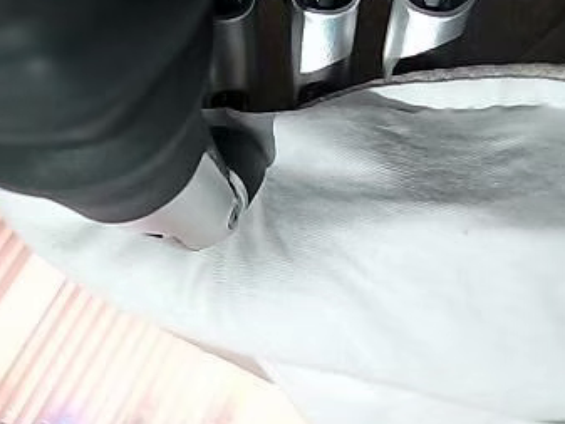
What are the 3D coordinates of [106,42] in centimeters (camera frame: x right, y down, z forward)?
(-2.1, -2.0, 6.2)

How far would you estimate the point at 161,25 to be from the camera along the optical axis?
6.8 centimetres

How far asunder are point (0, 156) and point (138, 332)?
123.9 centimetres

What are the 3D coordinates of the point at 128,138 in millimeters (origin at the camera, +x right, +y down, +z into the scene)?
(-22, -10, 74)

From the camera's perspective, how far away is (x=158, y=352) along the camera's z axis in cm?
123.0

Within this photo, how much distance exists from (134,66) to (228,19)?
66 mm

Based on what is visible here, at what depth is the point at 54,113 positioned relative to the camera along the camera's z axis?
6.4 centimetres

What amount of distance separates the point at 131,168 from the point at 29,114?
1.7cm

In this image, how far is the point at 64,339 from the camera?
1193 millimetres

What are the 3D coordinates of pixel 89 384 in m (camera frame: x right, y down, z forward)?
(-0.446, 0.400, 1.171)

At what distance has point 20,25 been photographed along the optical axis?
0.056 m

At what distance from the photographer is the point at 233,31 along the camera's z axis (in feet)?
0.420

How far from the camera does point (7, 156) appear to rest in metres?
0.072

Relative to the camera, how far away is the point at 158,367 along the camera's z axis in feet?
4.000

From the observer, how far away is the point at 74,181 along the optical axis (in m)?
0.076
